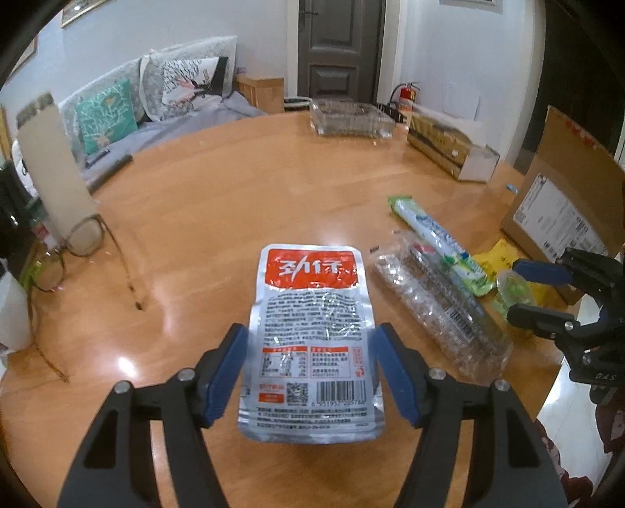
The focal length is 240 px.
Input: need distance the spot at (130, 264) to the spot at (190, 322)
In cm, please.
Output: 10.6 cm.
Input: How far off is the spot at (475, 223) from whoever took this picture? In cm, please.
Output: 24.7 cm.
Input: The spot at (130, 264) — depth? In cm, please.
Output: 18.9 cm.
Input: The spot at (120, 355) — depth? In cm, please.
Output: 13.0 cm.
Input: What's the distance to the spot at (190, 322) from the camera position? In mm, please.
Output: 156 mm.
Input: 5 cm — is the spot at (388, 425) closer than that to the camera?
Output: No.
